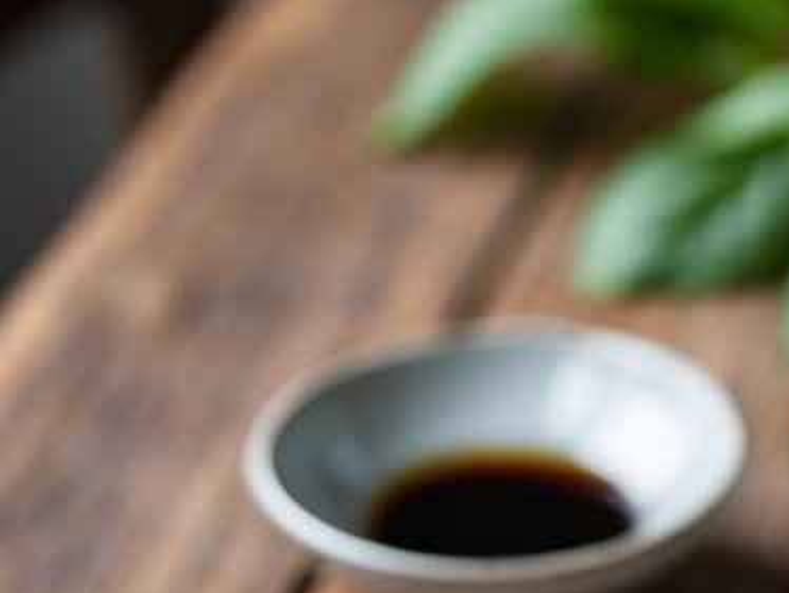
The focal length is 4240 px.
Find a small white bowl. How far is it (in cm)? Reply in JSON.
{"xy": [501, 412], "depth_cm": 77.1}
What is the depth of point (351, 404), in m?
0.77
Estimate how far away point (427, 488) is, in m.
0.76
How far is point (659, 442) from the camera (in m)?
0.76
